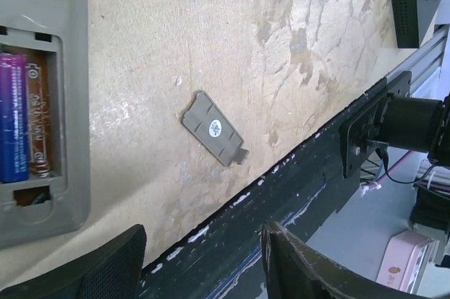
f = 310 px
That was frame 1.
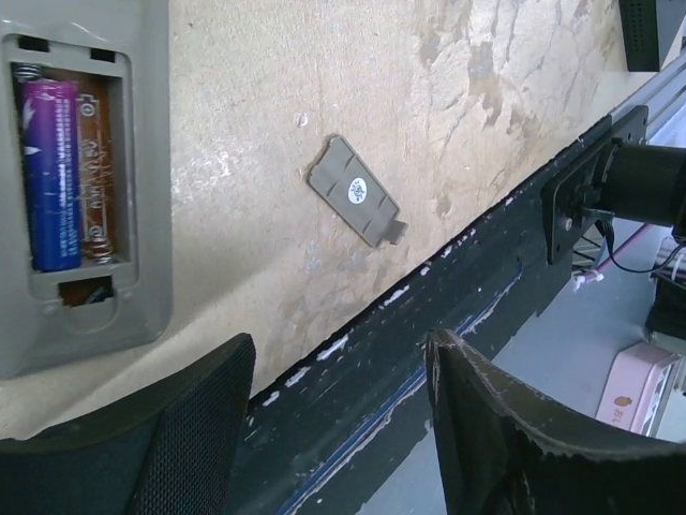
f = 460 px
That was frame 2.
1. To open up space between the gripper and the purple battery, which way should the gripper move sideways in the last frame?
right
